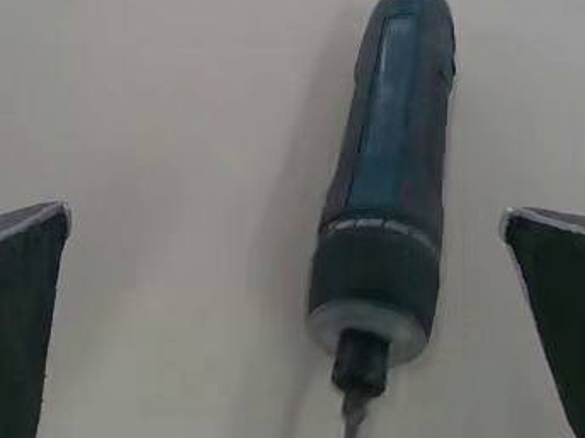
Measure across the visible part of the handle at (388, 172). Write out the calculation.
Actual span ≈ 3.0 cm
Edge pixels: (339, 166), (440, 180)
Span in the image = √((440 − 339)² + (180 − 166)²) = 102 px
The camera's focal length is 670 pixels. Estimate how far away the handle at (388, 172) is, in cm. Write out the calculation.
Distance from the camera = focal length × actual span ÷ span in the image = 670 × 3.0 ÷ 102 = 19.7 cm
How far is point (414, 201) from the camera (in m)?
0.187
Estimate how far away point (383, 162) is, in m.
0.197
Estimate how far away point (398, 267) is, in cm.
17.1
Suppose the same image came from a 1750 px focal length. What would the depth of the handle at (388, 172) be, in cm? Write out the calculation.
Distance from the camera = focal length × actual span ÷ span in the image = 1750 × 3.0 ÷ 102 = 51.5 cm
